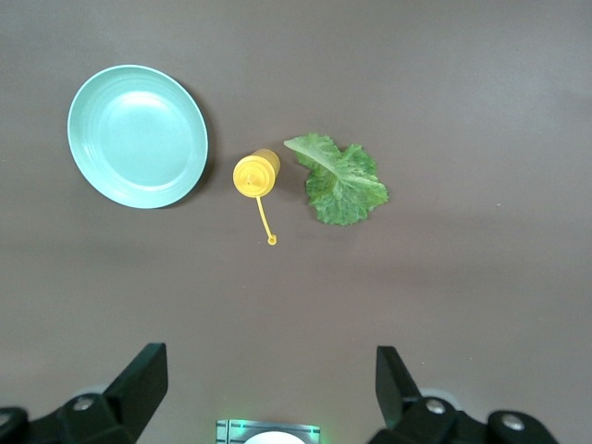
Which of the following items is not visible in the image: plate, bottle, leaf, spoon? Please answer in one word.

Spoon

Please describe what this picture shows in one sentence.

The picture shows a turquoise plate, a yellow squeeze bottle and a green lettuce leaf on a plain greyish-brown surface, with two black gripper fingers and part of another object at the bottom edge.

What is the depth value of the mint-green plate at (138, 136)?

525mm

